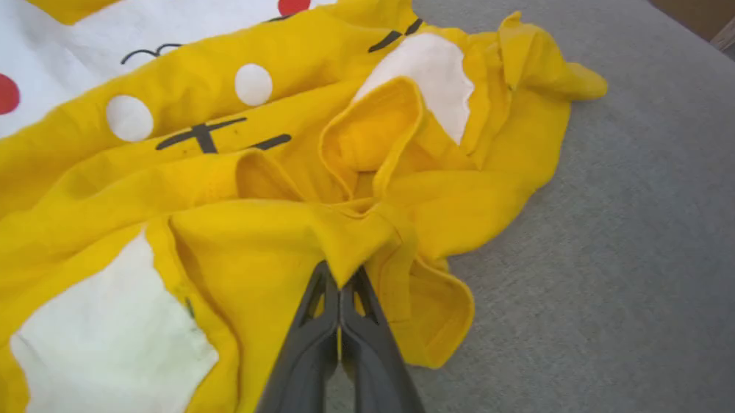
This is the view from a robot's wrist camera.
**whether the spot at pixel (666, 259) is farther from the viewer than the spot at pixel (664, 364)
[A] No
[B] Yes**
[B] Yes

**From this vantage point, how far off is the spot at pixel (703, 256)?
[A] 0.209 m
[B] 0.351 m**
[A] 0.209 m

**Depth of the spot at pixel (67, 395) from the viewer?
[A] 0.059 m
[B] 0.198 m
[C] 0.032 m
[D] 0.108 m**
[D] 0.108 m

